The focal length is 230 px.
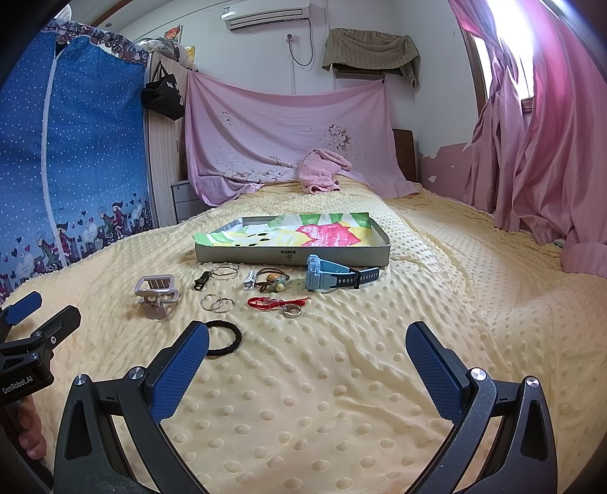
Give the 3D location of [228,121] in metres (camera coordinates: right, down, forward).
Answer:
(-0.611, -1.081, 1.568)

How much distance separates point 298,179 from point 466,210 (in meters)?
0.994

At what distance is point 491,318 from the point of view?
0.258 metres

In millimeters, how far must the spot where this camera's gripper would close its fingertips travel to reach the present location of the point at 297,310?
136

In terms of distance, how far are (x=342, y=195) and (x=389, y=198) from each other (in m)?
0.488

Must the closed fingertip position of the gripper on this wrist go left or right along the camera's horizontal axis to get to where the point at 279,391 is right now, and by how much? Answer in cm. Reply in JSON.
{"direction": "left", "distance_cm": 2.1}

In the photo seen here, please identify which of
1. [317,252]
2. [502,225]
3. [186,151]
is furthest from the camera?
[186,151]

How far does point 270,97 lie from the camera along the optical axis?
5.197 ft

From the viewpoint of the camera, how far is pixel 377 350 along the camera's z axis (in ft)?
0.658

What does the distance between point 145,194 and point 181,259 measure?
41.58 inches

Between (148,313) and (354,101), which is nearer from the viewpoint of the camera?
(148,313)

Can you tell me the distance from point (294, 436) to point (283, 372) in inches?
2.29

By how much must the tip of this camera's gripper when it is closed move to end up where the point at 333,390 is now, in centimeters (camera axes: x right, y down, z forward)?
(2.2, 7.1, 3.6)

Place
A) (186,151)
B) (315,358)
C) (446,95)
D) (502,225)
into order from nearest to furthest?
1. (315,358)
2. (502,225)
3. (446,95)
4. (186,151)

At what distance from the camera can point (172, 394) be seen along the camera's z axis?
0.065 metres

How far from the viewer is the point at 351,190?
121.1 centimetres

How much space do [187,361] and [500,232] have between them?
0.972m

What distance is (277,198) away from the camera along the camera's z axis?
1134 millimetres

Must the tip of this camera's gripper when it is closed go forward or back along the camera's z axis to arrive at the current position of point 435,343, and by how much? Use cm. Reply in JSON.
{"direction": "back", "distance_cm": 4.9}

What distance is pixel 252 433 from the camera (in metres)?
0.124

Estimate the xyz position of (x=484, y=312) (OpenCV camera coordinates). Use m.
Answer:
(0.308, 0.096, 0.306)

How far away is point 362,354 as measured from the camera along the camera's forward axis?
0.195m

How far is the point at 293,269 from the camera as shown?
371mm

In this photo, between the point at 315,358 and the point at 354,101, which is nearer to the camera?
the point at 315,358

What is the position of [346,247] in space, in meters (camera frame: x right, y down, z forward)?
(0.064, -0.013, 0.354)

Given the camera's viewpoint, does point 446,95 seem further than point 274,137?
No

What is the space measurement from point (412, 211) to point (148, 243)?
3.537 feet
